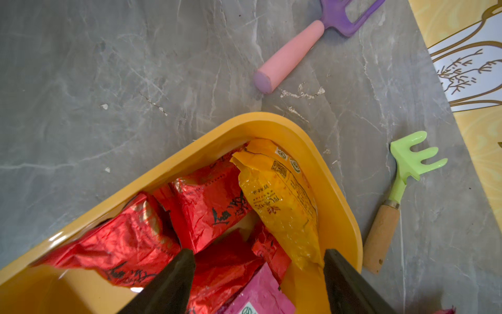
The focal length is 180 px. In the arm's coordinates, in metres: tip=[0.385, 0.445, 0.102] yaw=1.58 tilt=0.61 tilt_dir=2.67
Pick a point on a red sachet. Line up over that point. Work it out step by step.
Red sachet: pixel (127, 249)
Where the gripper would land: (236, 228)
Offset right in the image ~ -0.070 m
Offset up in the image ~ 0.000 m
Image right, in the arm's axes = (cos(yaw), sin(yaw)) = (cos(1.58), sin(1.58)) = (-0.009, 1.000)
Image up, in the arm's axes = (-sin(yaw), cos(yaw)) = (-1.000, -0.009)
Move = offset right * image right + offset up * image up = -0.070 * (-0.009, 1.000) + 0.000 * (-1.000, -0.009) = (0.001, -0.070) m
Goal = tip + move = (0.385, 0.445) + (0.001, -0.070) = (0.386, 0.375) m
Distance to move = sqrt(0.001**2 + (-0.070)**2) = 0.070 m
Lined up before moving (within 0.02 m)? 0.070 >= 0.02, so no
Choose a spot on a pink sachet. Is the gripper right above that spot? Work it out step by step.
Pink sachet: pixel (260, 298)
Where the gripper would land: (236, 228)
Offset right in the image ~ 0.019 m
Offset up in the image ~ -0.048 m
Image right, in the arm's axes = (cos(yaw), sin(yaw)) = (cos(1.58), sin(1.58)) = (-0.009, 1.000)
Image up, in the arm's axes = (-sin(yaw), cos(yaw)) = (-1.000, -0.009)
Move = offset right * image right + offset up * image up = 0.019 * (-0.009, 1.000) + (-0.048) * (-1.000, -0.009) = (0.048, 0.019) m
Goal = tip + move = (0.385, 0.445) + (0.048, 0.019) = (0.433, 0.464) m
Distance to move = sqrt(0.048**2 + 0.019**2) = 0.052 m
Lined up (within 0.02 m)? 0.052 >= 0.02, so no
